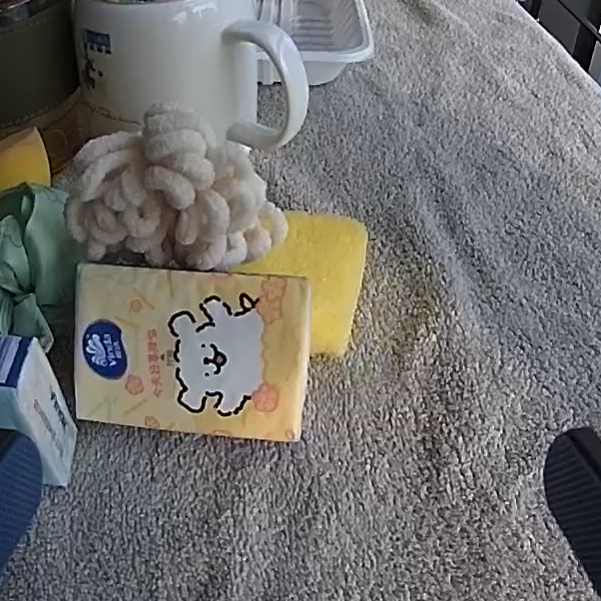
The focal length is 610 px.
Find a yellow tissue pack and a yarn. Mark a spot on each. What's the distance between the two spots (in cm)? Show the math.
Yellow tissue pack: pixel (175, 347), depth ≈ 18.4 cm
Yarn: pixel (169, 194), depth ≈ 16.6 cm
Difference across the image ≈ 4.5 cm
Depth difference = 18.4 - 16.6 = 1.8 cm
Straight-line distance = √(difference across the image² + depth difference²) = √(4.5² + 1.8²) = 4.8 cm
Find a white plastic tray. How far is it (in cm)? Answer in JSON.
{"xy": [313, 0], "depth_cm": 48.0}
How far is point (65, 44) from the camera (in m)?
0.263
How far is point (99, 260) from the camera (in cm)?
19.2
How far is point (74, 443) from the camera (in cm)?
19.2
